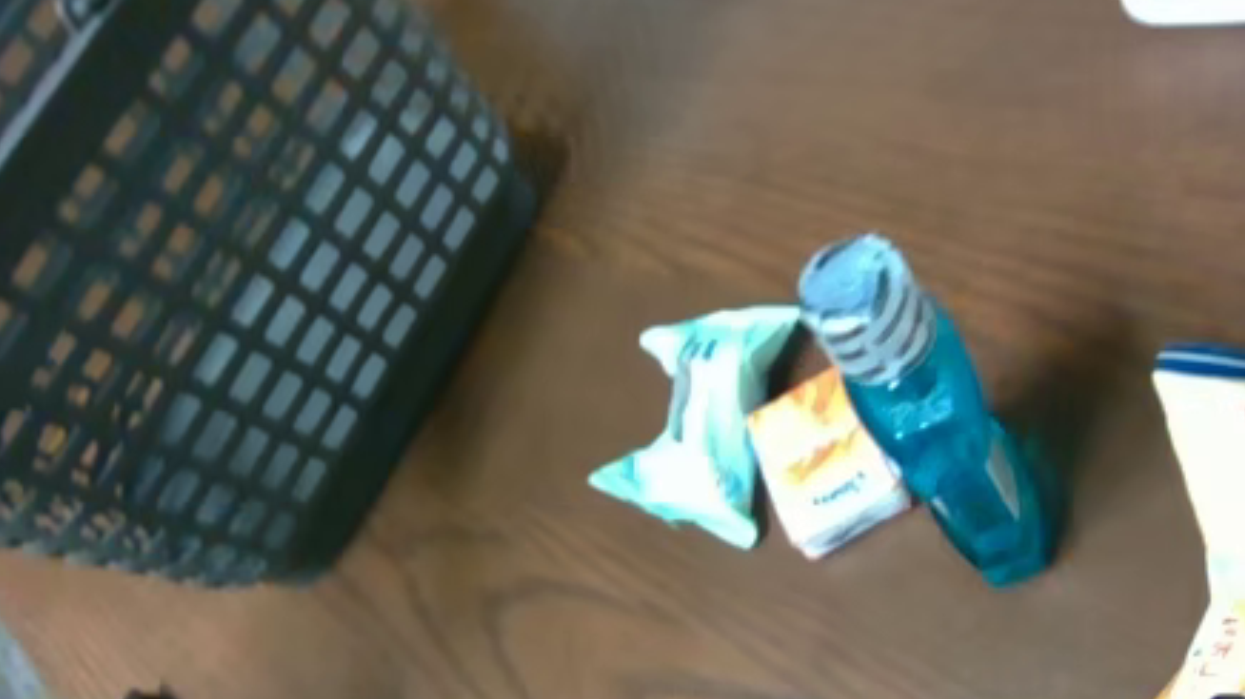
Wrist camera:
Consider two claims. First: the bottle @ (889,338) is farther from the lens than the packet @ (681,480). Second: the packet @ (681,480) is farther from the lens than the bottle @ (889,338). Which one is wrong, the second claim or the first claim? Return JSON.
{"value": "the first claim"}
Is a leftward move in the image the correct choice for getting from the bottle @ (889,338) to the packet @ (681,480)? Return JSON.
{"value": "yes"}
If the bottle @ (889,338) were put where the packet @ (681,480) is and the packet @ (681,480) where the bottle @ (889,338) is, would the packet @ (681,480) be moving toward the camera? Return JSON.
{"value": "yes"}
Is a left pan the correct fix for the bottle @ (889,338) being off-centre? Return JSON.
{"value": "no"}
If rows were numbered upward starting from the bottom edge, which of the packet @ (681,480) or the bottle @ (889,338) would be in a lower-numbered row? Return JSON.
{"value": "the packet"}
